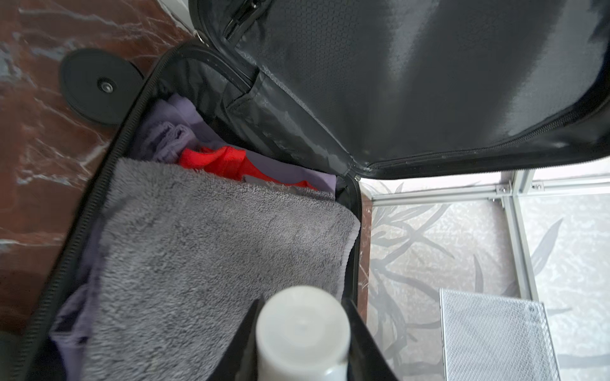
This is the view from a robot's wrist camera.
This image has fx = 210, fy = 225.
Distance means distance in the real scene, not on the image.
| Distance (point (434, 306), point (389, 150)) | 51.1 cm |
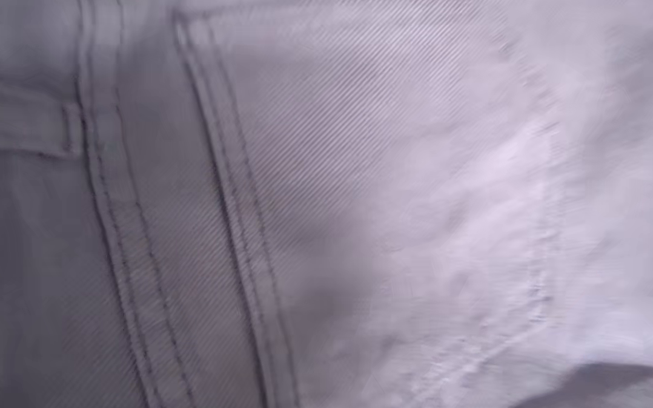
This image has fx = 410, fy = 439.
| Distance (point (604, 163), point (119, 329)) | 17.1 cm |
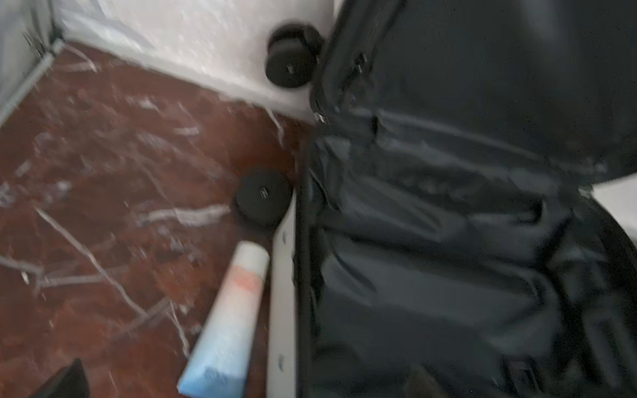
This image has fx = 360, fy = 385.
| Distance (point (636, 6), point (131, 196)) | 45.1 cm |
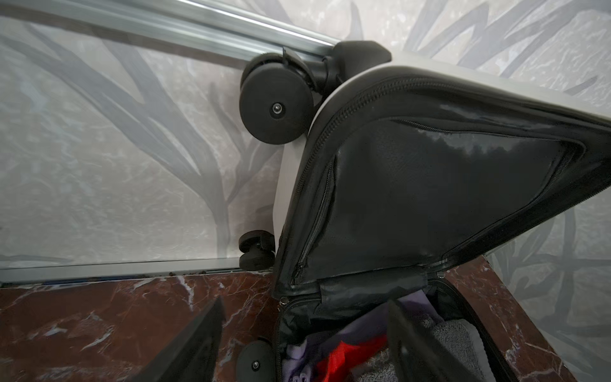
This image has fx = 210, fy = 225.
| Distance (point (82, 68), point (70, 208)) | 20.6 cm |
